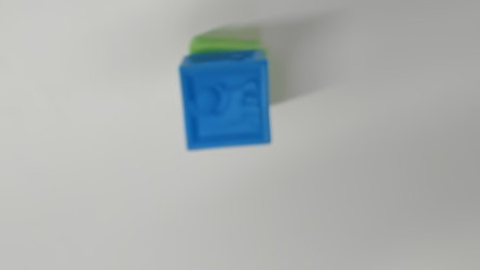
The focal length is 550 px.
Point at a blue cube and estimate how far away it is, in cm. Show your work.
Position in the image: (225, 84)
Opposite edges: (184, 101), (268, 96)
Size in the image = √((268 - 184)² + (101 - 96)²) = 84 px
True size ≈ 5.1 cm
Depth = focal length × true size / size in the image = 550 × 5.1 / 84 = 33.4 cm
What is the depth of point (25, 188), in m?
0.47
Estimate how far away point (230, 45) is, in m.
0.41
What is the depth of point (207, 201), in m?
0.47
